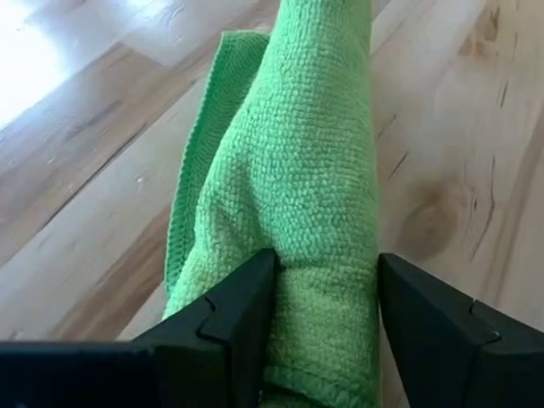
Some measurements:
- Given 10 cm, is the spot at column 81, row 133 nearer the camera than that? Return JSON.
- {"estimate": false}
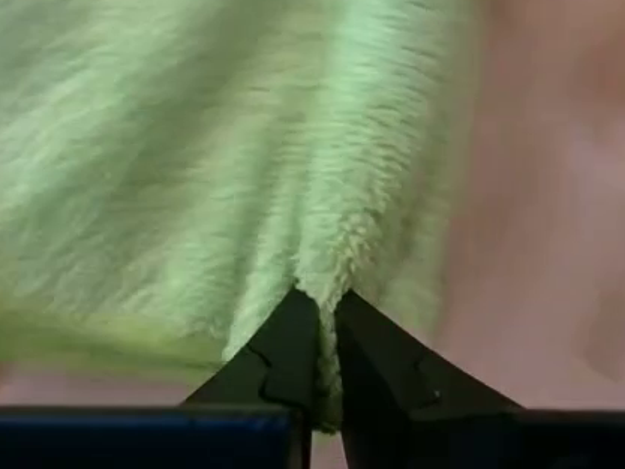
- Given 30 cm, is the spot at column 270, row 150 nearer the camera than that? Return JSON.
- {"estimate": true}
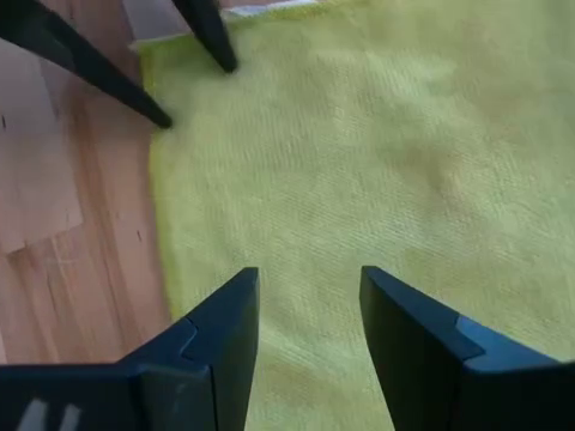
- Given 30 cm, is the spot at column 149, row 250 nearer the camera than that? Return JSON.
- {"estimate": true}
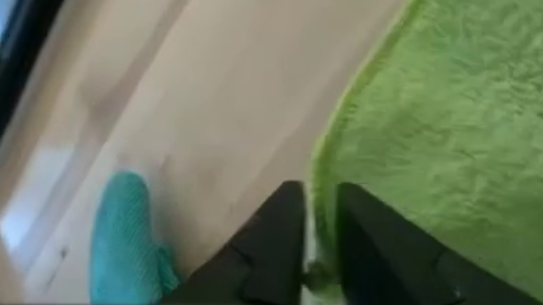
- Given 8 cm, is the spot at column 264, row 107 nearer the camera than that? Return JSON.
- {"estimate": false}
